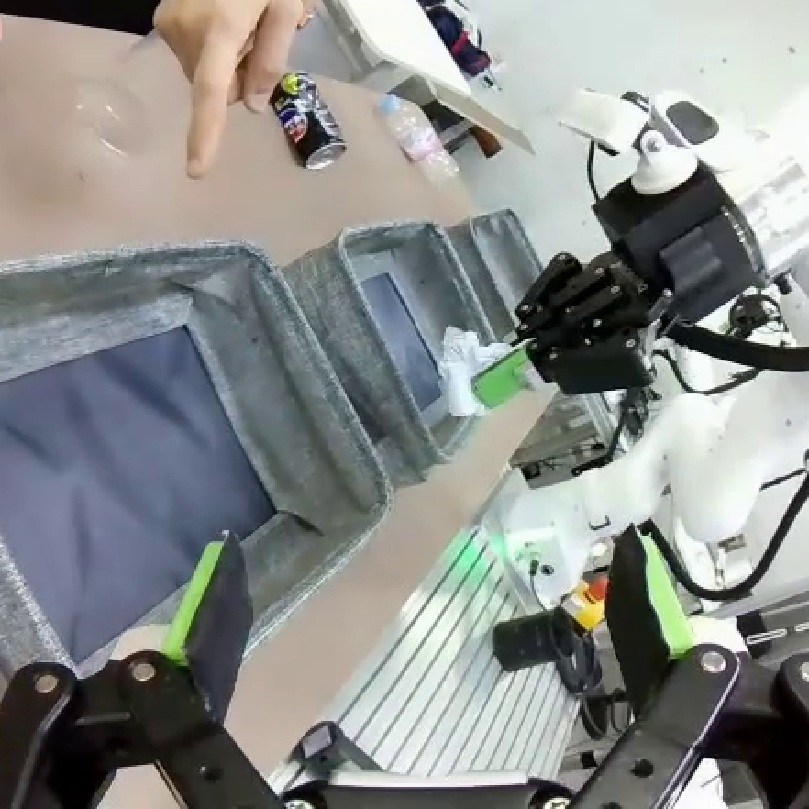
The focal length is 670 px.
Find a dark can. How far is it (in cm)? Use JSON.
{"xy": [305, 116], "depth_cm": 71.6}
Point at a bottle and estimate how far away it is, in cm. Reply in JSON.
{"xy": [411, 129], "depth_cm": 99.5}
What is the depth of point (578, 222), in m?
3.632
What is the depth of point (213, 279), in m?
0.471
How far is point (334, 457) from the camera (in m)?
0.483
